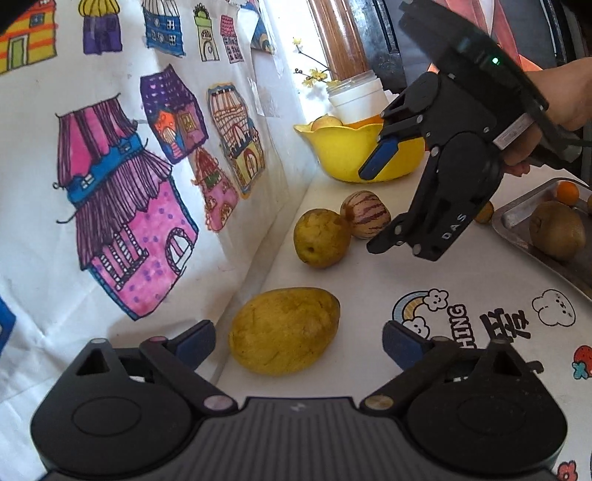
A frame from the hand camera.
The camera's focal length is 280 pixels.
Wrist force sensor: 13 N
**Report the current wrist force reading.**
13 N

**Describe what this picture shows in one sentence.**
A black gripper faces several fruit-like or vegetable-like items on a white surface printed with cartoons, with a second hand-held gripper, a bowl and a metal tray further back and colourful house drawings on the left.

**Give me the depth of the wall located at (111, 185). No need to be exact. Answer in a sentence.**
It's roughly 4 inches from the lens.

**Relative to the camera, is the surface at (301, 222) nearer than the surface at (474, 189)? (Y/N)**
N

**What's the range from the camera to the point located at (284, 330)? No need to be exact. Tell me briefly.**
Around 6 inches.

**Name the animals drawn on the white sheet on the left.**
They're houses, not animals.

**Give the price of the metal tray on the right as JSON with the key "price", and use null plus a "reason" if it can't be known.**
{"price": null, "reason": "The price can't be told from the photo."}

